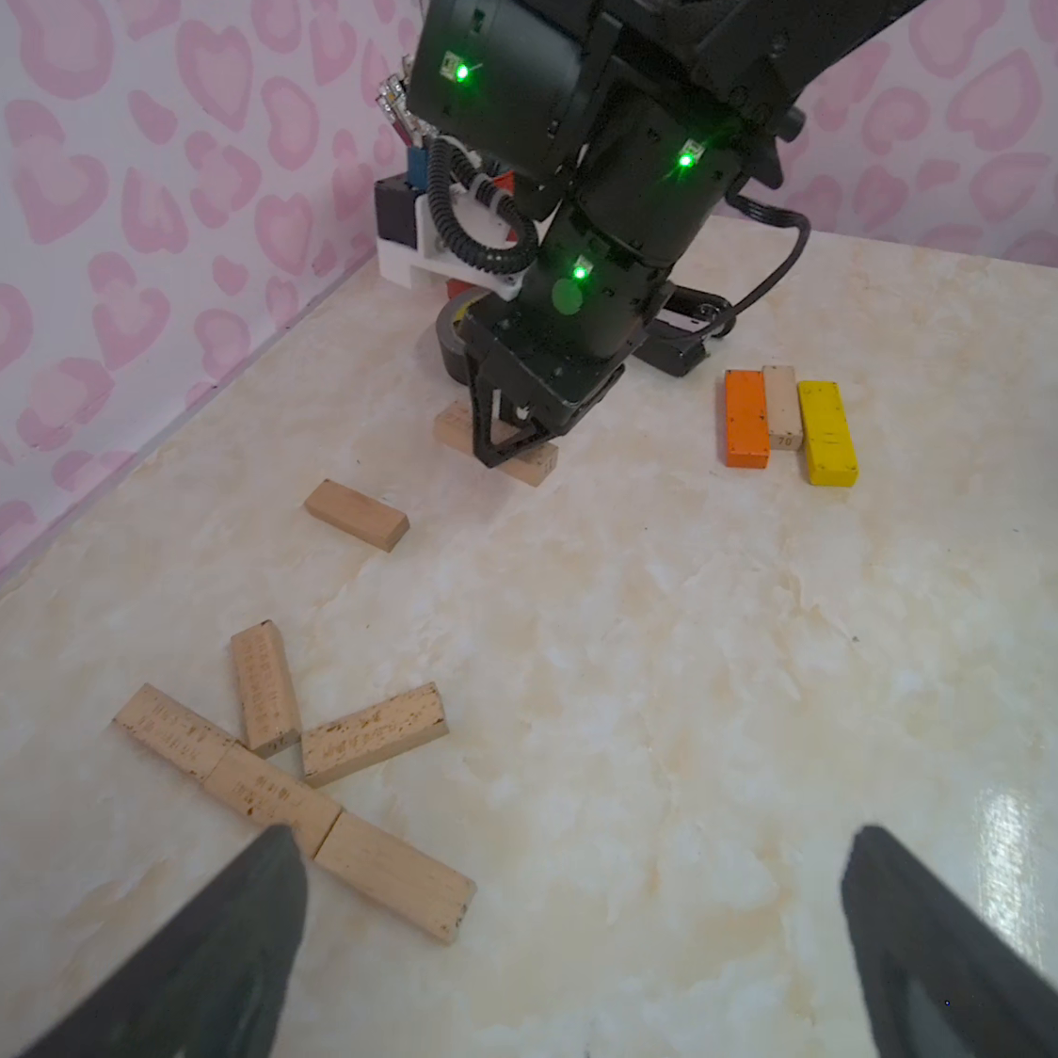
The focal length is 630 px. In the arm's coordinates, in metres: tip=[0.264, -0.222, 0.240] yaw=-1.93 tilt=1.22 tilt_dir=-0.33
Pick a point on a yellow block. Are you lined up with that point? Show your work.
Yellow block: at (821, 401)
Going straight down, the gripper lands at: (617, 1026)
Offset right in the picture ≈ 0.170 m
Offset up in the picture ≈ 0.341 m
Picture right, in the arm's axes = (cos(yaw), sin(yaw)) = (cos(-1.93), sin(-1.93)) = (-0.352, -0.936)
Picture up, in the arm's axes = (-sin(yaw), cos(yaw)) = (0.936, -0.352)
Move = offset right × picture right + offset up × picture up = 0.170 × (-0.352, -0.936) + 0.341 × (0.936, -0.352) = (0.259, -0.279) m
Goal = tip + move = (0.264, -0.222) + (0.259, -0.279) = (0.523, -0.501) m
Length of the move = √(0.259² + (-0.279)²) = 0.381 m
Lined up (within 0.02 m)? 0.381 ≥ 0.02, so no
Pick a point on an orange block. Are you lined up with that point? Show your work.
Orange block: at (745, 393)
Going straight down, the gripper lands at: (617, 1026)
Offset right in the picture ≈ 0.115 m
Offset up in the picture ≈ 0.353 m
Picture right, in the arm's axes = (cos(yaw), sin(yaw)) = (cos(-1.93), sin(-1.93)) = (-0.352, -0.936)
Picture up, in the arm's axes = (-sin(yaw), cos(yaw)) = (0.936, -0.352)
Move = offset right × picture right + offset up × picture up = 0.115 × (-0.352, -0.936) + 0.353 × (0.936, -0.352) = (0.290, -0.232) m
Goal = tip + move = (0.264, -0.222) + (0.290, -0.232) = (0.554, -0.454) m
Length of the move = √(0.290² + (-0.232)²) = 0.371 m
Lined up (within 0.02 m)? 0.371 ≥ 0.02, so no
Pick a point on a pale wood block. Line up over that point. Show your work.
Pale wood block: at (407, 719)
Going straight down, the gripper lands at: (617, 1026)
Offset right in the picture ≈ -0.107 m
Offset up in the picture ≈ 0.124 m
Picture right, in the arm's axes = (cos(yaw), sin(yaw)) = (cos(-1.93), sin(-1.93)) = (-0.352, -0.936)
Picture up, in the arm's axes = (-sin(yaw), cos(yaw)) = (0.936, -0.352)
Move = offset right × picture right + offset up × picture up = -0.107 × (-0.352, -0.936) + 0.124 × (0.936, -0.352) = (0.154, 0.057) m
Goal = tip + move = (0.264, -0.222) + (0.154, 0.057) = (0.418, -0.165) m
Length of the move = √(0.154² + 0.057²) = 0.164 m
Lined up before moving (within 0.02 m)? 0.164 ≥ 0.02, so no
